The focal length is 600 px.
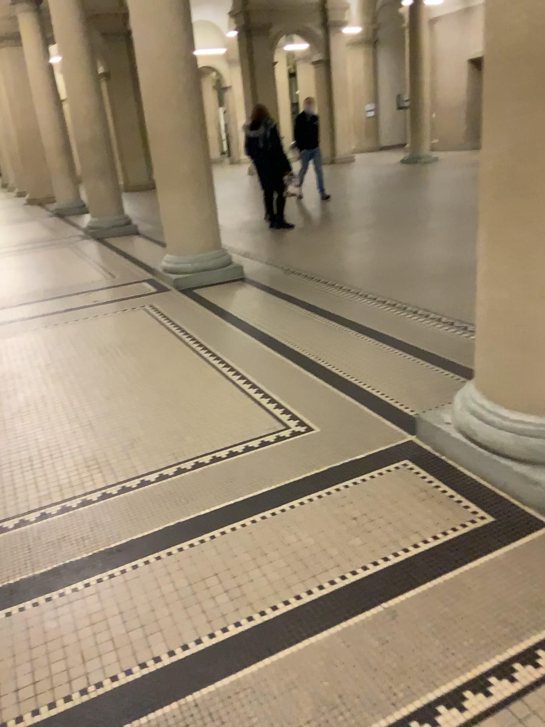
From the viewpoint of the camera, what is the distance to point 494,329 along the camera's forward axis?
84.9 inches

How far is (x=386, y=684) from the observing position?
150cm

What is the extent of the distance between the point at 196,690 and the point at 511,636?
33.2 inches

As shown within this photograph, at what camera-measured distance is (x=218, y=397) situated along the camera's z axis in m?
3.26

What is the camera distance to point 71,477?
2.62m

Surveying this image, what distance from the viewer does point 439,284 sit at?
4828 mm

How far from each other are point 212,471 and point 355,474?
60 centimetres

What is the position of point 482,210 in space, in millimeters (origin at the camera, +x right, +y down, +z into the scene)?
(714, -491, 2033)

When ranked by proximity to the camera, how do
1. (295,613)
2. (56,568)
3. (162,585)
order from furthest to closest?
(56,568) → (162,585) → (295,613)

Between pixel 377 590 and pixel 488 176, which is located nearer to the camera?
pixel 377 590

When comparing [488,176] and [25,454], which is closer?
[488,176]

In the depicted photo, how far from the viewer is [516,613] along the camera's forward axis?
1.68 m

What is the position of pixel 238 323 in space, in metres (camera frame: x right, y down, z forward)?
(-0.24, -0.23, 4.42)

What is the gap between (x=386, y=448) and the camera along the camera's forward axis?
101 inches

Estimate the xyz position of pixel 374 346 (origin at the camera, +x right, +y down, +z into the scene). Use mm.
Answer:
(643, -56, 3742)

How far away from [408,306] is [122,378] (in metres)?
2.12

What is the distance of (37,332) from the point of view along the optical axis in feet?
15.5

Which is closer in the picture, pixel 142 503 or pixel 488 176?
pixel 488 176

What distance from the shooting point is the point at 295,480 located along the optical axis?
2.43m

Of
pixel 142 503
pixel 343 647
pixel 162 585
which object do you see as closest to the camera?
pixel 343 647

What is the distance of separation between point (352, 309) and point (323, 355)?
0.93m

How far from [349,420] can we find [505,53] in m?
1.63

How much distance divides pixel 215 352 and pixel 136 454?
1.28 metres
